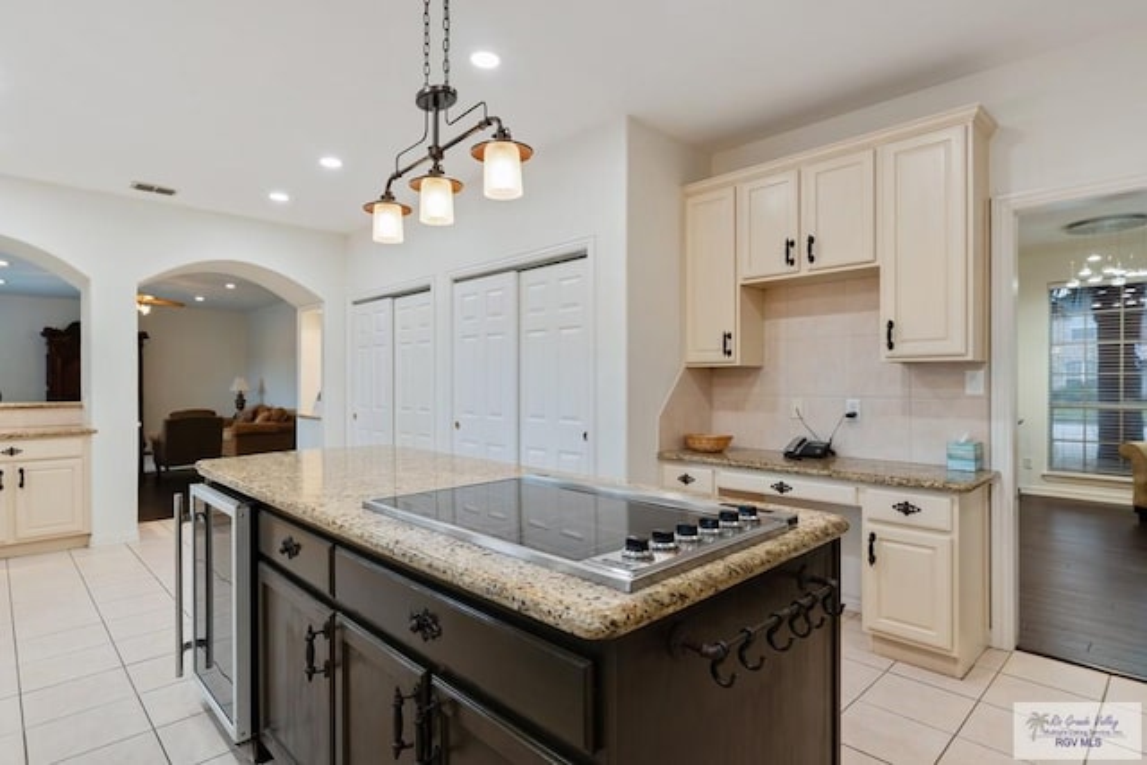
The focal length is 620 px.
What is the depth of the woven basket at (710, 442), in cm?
362.5
